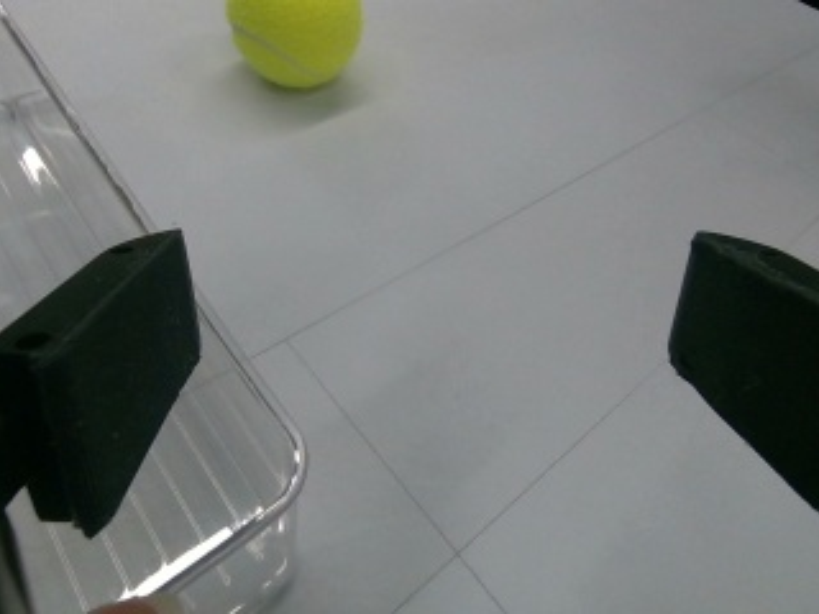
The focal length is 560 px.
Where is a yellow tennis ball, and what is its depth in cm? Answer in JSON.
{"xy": [295, 34], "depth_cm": 25.3}
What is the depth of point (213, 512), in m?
0.16
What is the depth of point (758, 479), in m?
0.19
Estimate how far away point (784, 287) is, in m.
0.07
